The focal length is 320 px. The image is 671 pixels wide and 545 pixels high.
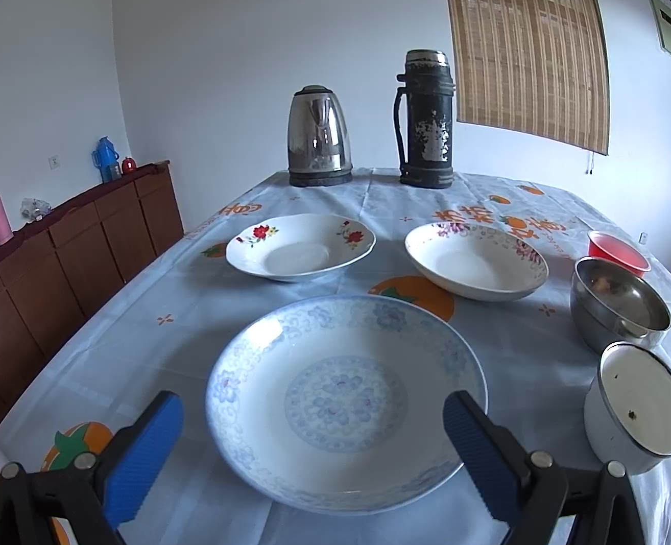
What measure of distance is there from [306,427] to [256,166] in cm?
217.6

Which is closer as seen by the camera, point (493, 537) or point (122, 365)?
point (493, 537)

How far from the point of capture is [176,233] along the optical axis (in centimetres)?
242.3

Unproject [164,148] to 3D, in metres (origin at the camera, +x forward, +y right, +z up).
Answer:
(2.143, -1.368, 1.053)

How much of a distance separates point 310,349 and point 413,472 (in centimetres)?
12.6

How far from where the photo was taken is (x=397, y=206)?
56.5 cm

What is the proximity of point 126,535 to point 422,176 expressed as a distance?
0.761 m

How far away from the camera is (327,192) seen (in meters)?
0.666

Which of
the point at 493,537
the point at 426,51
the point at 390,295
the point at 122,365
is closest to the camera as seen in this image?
the point at 493,537

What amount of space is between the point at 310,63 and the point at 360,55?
321 millimetres

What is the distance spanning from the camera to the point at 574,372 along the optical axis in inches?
8.03

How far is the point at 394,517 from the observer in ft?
0.423

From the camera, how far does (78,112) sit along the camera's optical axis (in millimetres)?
1562

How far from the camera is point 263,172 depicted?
2120mm

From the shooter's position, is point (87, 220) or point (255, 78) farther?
point (255, 78)

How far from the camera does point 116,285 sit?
69.74 inches

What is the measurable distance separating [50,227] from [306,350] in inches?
74.07

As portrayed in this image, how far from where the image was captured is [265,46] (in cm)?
163.5

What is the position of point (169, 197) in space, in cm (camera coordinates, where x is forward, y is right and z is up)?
(226.4, -134.7, 64.6)

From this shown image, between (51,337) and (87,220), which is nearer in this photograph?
(51,337)

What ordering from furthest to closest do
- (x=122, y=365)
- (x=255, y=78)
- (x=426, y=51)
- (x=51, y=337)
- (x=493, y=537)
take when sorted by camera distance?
(x=255, y=78) > (x=51, y=337) > (x=426, y=51) > (x=122, y=365) > (x=493, y=537)

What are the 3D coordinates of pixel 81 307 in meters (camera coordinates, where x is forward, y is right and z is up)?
(1.470, -1.580, -0.177)

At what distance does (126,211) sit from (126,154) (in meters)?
0.791
